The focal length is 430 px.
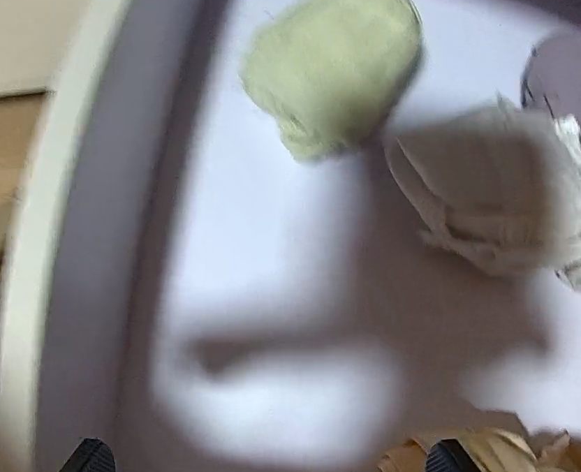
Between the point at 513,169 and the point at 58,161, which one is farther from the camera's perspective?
the point at 513,169

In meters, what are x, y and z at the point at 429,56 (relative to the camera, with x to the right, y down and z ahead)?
(0.083, -0.112, 0.237)

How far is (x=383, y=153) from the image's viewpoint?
222 mm

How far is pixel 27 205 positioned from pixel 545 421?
0.264m

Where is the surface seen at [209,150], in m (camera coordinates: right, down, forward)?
(-0.042, -0.046, 0.223)

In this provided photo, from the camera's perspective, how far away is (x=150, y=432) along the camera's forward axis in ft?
0.625

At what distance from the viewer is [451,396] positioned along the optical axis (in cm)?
19.4

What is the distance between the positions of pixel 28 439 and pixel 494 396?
0.701 feet

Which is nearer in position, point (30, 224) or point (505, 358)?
point (30, 224)

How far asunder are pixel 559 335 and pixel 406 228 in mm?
105

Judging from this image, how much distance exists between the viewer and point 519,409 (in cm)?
19.1

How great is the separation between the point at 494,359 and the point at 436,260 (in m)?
0.060

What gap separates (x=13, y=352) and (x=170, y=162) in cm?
12.8

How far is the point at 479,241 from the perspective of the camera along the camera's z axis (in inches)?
7.45

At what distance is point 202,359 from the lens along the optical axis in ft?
0.653

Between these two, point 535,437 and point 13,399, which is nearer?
point 13,399

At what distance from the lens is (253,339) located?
0.202 m

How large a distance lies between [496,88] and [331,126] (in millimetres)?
116

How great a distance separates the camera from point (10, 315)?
125 mm

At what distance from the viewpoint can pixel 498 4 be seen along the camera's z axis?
0.247 meters

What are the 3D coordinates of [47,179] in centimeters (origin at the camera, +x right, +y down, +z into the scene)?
(-8.5, -2.4, 13.6)
